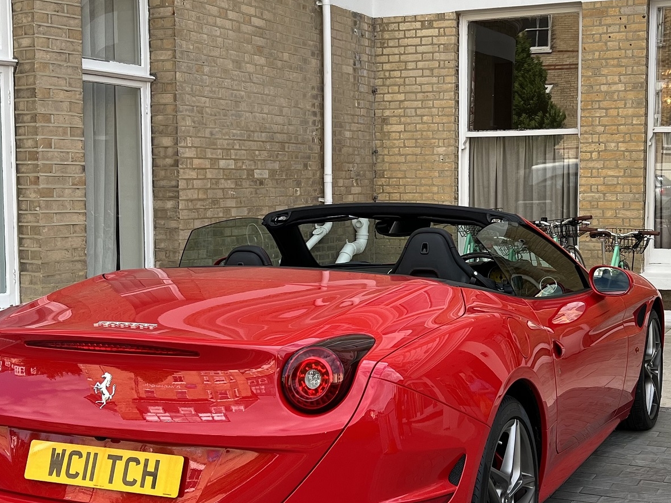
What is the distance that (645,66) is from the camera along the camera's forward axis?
1038cm

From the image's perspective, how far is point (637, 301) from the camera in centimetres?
546

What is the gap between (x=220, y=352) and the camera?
290cm

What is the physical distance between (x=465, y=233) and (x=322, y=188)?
624 centimetres

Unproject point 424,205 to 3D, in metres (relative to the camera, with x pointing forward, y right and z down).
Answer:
(4.24, 0.37, -0.19)

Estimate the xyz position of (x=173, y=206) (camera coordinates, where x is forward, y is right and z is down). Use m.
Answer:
(8.31, -1.28, -0.36)

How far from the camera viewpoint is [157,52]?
8256 millimetres

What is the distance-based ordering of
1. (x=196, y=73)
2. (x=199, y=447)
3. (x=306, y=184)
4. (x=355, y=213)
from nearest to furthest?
(x=199, y=447), (x=355, y=213), (x=196, y=73), (x=306, y=184)

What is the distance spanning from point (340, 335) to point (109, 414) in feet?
2.25

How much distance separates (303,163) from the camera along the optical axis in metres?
10.1

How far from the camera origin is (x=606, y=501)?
4.74 meters

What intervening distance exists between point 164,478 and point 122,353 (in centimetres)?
39

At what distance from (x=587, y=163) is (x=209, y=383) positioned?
8.46 metres

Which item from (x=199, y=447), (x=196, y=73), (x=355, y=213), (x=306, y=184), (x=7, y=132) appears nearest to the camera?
(x=199, y=447)

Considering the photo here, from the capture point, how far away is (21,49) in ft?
23.0

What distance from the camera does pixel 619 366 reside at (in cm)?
502

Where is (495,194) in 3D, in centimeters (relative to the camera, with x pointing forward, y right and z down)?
(1147, 178, -63)

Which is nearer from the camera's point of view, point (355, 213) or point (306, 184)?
point (355, 213)

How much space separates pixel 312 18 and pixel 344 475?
8.09 metres

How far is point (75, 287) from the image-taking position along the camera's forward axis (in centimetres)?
387

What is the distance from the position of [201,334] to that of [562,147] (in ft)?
28.3

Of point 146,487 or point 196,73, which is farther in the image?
point 196,73
